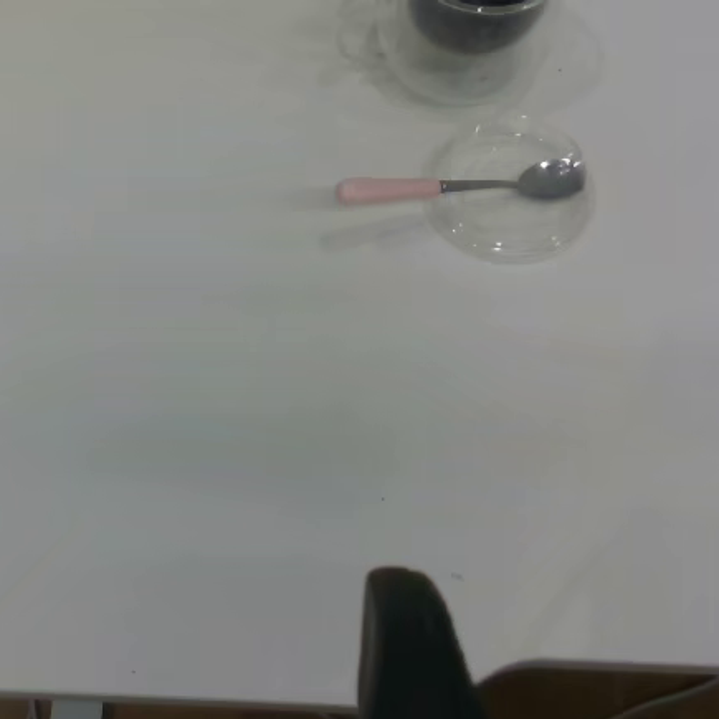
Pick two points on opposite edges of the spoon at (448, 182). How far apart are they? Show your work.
True size: about 13.1 cm
Edge pixels: (337, 186), (583, 178)
Size in pixels = sqrt((583 - 337)^2 + (186 - 178)^2) = 246 px
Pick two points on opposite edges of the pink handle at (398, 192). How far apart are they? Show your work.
True size: about 5.6 cm
Edge pixels: (336, 192), (440, 192)
Size in pixels = 440 - 336 = 104 px
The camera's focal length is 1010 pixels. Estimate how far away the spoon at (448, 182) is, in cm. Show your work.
Depth = focal length * true size / size in pixels = 1010 * 13.1 / 246 = 53.8 cm
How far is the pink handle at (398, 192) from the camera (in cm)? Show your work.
Depth = focal length * true size / size in pixels = 1010 * 5.6 / 104 = 54.4 cm
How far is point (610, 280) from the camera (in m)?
0.529
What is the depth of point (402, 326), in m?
0.522
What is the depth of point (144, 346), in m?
0.523
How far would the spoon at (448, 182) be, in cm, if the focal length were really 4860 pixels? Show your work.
Depth = focal length * true size / size in pixels = 4860 * 13.1 / 246 = 258.8 cm
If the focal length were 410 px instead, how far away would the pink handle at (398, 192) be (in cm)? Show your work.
Depth = focal length * true size / size in pixels = 410 * 5.6 / 104 = 22.1 cm
